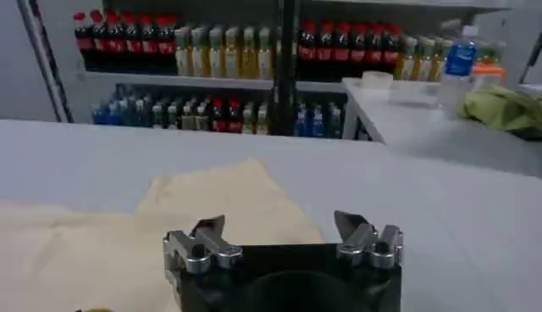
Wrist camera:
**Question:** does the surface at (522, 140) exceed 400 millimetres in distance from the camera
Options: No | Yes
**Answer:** Yes

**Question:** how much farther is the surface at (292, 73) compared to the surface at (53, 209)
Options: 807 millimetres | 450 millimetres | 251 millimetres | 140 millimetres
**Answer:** 807 millimetres

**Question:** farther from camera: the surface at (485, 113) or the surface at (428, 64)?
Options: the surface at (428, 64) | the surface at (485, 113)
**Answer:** the surface at (428, 64)

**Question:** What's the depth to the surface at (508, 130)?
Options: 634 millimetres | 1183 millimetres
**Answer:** 634 millimetres

